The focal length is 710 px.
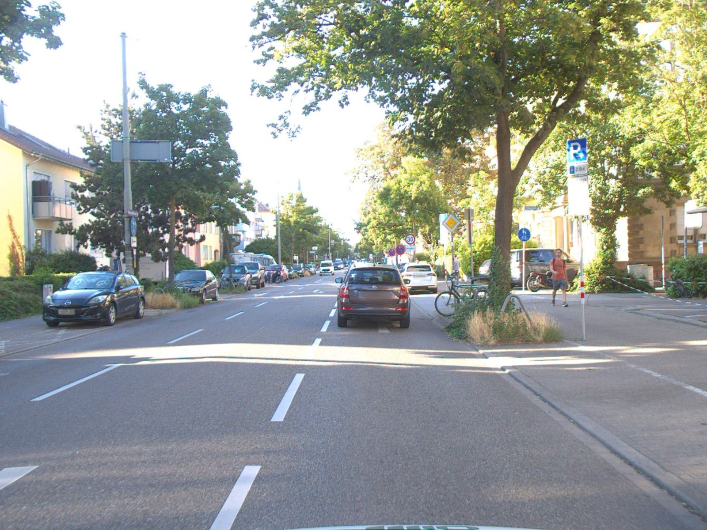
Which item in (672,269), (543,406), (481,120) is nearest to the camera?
(543,406)

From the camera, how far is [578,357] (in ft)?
35.9

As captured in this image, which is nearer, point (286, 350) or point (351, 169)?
point (286, 350)

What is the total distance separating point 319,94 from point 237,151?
1339 centimetres

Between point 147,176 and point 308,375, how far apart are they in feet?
66.5

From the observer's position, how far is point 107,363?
465 inches

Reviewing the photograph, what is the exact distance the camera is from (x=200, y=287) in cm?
3090

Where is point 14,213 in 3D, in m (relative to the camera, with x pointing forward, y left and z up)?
(40.26, 18.70, 2.70)

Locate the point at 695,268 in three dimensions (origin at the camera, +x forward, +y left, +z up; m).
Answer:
(24.45, -11.95, -0.13)

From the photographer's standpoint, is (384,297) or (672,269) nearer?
(384,297)

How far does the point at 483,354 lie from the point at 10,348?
9966 mm

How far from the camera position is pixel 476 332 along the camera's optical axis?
45.5ft

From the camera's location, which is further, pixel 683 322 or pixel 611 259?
pixel 611 259

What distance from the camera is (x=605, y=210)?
31.0 metres

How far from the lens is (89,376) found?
33.5ft

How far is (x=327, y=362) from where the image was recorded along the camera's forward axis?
10962 millimetres

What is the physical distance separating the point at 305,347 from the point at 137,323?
10.4 meters

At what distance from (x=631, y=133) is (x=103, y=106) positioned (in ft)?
96.4

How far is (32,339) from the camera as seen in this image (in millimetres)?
16979

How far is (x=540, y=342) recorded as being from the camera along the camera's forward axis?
1315 cm

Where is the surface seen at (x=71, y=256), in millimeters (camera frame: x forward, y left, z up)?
(40214, 15577, 437)

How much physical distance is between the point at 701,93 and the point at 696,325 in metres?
13.2

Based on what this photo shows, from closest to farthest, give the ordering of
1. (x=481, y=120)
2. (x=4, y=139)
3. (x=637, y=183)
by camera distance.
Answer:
(x=481, y=120) < (x=637, y=183) < (x=4, y=139)
